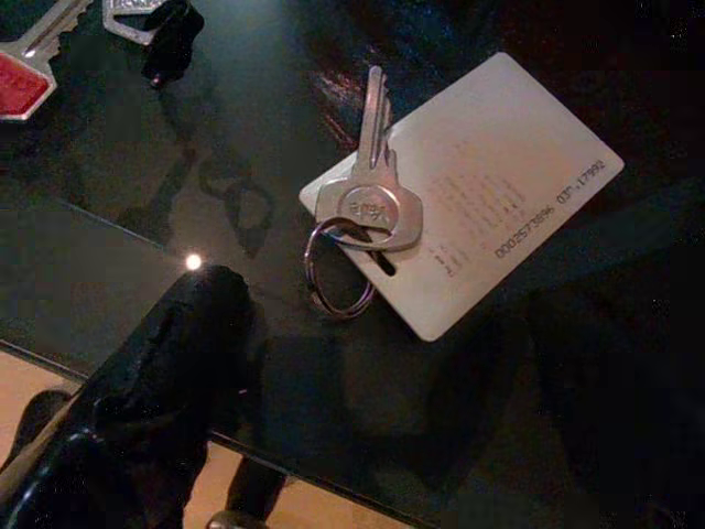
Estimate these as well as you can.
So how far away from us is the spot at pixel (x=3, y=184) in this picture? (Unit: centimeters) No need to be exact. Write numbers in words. Eleven centimetres
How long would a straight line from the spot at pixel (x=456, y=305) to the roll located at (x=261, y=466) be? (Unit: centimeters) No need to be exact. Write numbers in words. Not in view
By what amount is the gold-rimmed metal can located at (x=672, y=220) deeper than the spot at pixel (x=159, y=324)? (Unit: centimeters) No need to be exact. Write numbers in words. No gold-rimmed metal can in view
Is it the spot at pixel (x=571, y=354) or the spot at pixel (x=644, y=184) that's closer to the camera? The spot at pixel (x=571, y=354)
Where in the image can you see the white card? (x=484, y=208)
